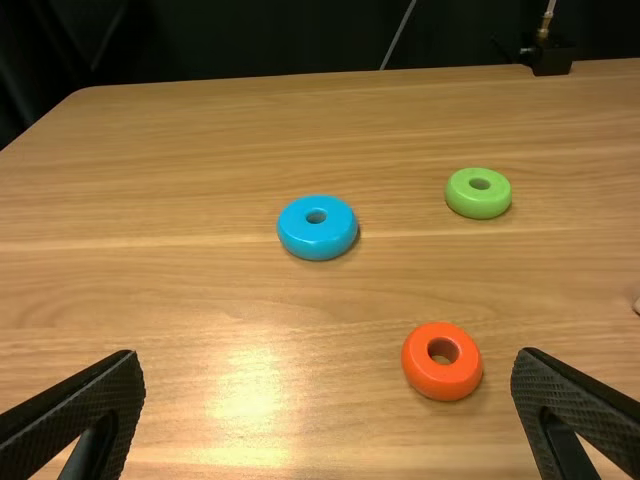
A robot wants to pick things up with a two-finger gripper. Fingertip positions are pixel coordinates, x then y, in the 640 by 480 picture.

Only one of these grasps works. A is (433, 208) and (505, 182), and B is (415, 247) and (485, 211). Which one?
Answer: A

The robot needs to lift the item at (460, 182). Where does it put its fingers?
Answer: [[432, 190], [523, 208]]

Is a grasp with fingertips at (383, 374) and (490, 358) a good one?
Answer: Yes

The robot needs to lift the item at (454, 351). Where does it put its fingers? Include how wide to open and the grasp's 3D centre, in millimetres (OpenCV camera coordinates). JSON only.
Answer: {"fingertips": [[384, 348], [499, 390]], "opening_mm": 65, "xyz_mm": [65, 73, 219]}

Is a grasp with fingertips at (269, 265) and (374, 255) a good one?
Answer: No

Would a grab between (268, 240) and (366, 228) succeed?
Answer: Yes

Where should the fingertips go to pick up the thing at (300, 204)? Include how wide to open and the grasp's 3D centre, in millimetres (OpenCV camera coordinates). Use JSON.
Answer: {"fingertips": [[265, 238], [369, 228]], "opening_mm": 83, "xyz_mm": [-4, -4, 308]}

